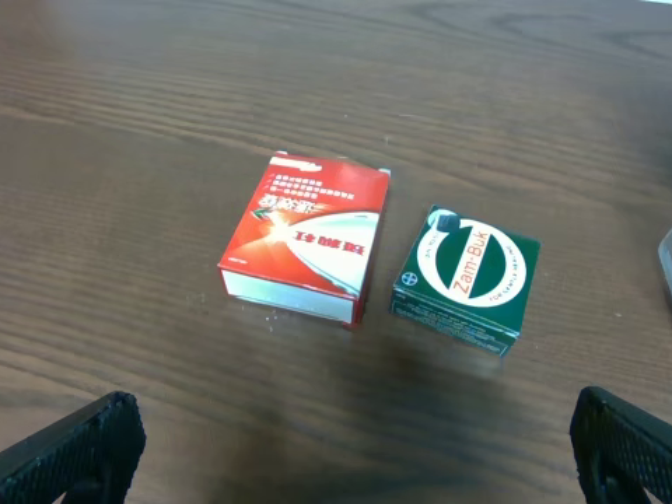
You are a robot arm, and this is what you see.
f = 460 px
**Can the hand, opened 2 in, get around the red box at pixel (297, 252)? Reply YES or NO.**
NO

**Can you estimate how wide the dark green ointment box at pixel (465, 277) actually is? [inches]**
2.4 in

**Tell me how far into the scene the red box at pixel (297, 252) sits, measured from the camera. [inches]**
8.9 in

